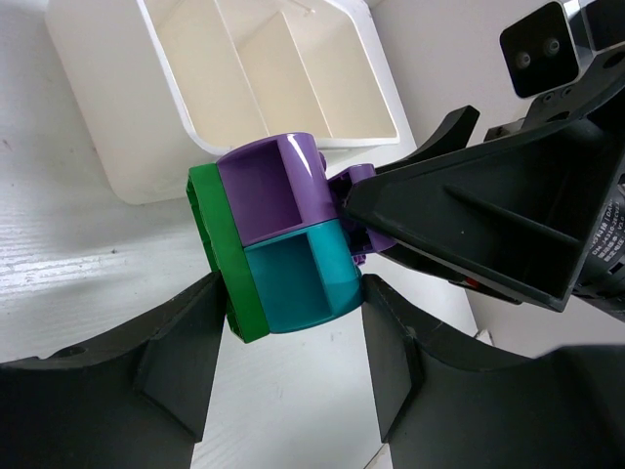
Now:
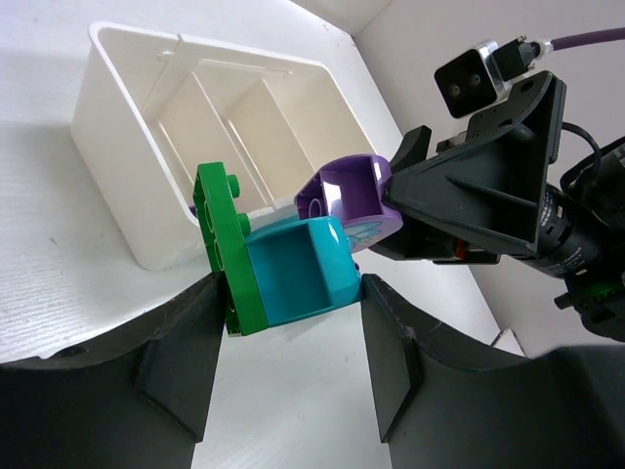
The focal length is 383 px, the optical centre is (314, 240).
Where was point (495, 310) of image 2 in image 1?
[475, 309]
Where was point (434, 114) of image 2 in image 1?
[443, 101]
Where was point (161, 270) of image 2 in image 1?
[140, 205]
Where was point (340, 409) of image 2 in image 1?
[320, 390]
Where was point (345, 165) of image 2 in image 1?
moved
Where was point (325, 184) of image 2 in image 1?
moved
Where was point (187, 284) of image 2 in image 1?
[168, 227]
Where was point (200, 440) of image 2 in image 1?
on the gripper
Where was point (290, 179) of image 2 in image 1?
[297, 131]
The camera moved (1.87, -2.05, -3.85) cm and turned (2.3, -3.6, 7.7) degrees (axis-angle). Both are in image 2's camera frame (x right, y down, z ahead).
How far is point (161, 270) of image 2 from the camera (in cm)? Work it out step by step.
In image 1: (140, 205)
Lens distortion: small
With the camera's turn undone = (140, 205) rotated by (-2.3, 3.6, -7.7) degrees = (166, 242)
Parallax in y = 242 - 270 = -28 px
Pixels from centre = 242 - 240 = 2 px
Depth = (focal length * move down - pixels from centre * move ahead) / parallax = (383 * (-2.05) - 2 * (-3.85)) / (-28) = (-785.15 - (-7.7)) / (-28) = -777.45 / (-28) = 27.8 cm
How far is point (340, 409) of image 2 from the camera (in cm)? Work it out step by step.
In image 1: (320, 390)
Lens distortion: small
With the camera's turn undone = (320, 390) rotated by (-2.3, 3.6, -7.7) degrees = (366, 405)
Parallax in x = 366 - 340 = 26 px
Pixels from centre = 366 - 314 = 52 px
Depth = (focal length * move right - pixels from centre * move ahead) / parallax = (383 * 1.87 - 52 * (-3.85)) / 26 = (716.21 - (-200.2)) / 26 = 916.41 / 26 = 35.2 cm
